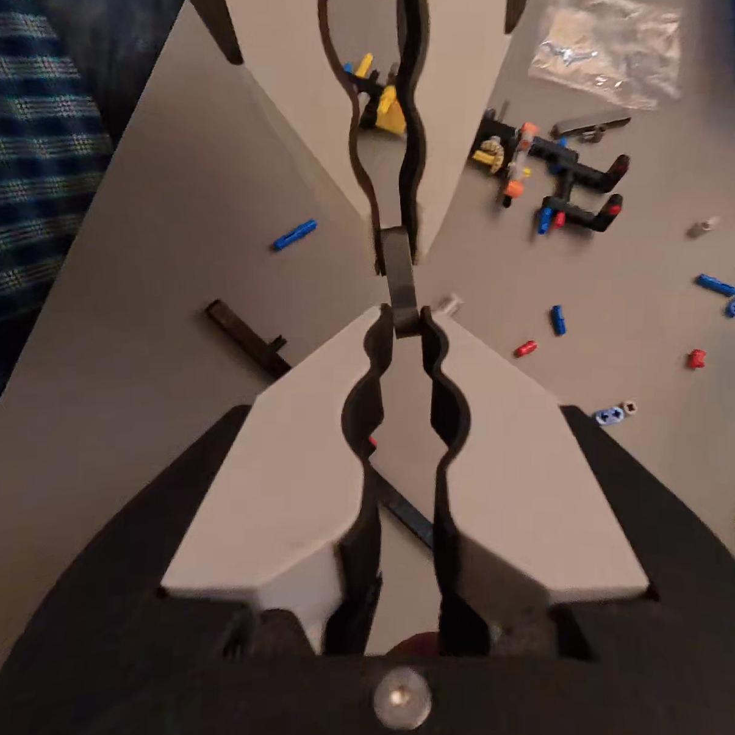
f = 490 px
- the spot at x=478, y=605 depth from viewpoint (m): 0.073
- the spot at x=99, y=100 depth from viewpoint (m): 0.296
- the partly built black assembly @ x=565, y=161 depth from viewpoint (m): 0.279
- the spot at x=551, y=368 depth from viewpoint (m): 0.249
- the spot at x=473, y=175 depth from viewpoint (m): 0.281
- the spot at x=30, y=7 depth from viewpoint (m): 0.272
